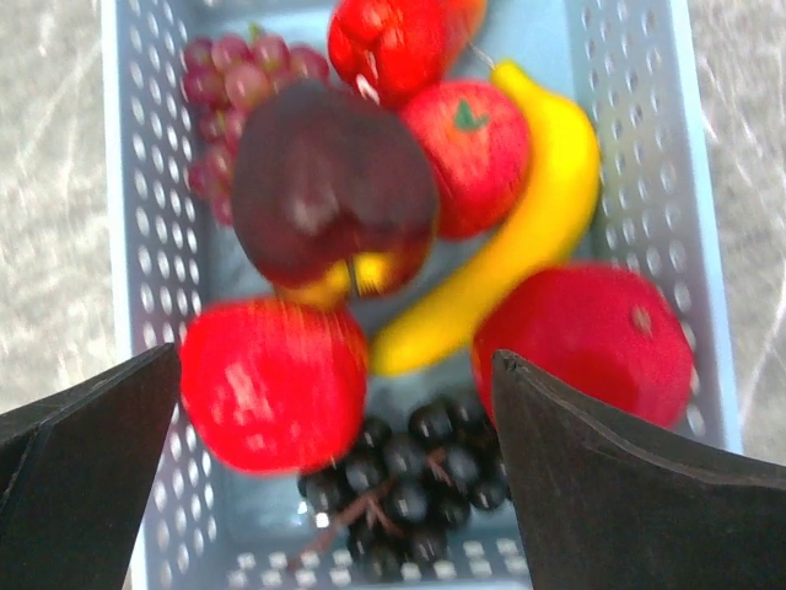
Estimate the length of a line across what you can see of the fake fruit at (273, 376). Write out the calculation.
Physical span ≈ 6.8 cm
Opposite edges: (273, 298), (273, 475)
Span in pixels = 475 − 298 = 177 px
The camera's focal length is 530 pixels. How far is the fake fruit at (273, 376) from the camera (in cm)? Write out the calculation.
Distance = focal length × physical span ÷ span in pixels = 530 × 6.8 ÷ 177 = 20.4 cm
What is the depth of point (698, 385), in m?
0.187
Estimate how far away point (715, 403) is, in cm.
18.0
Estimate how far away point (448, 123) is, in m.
0.207
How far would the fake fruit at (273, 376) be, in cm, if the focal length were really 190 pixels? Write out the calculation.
Distance = focal length × physical span ÷ span in pixels = 190 × 6.8 ÷ 177 = 7.3 cm
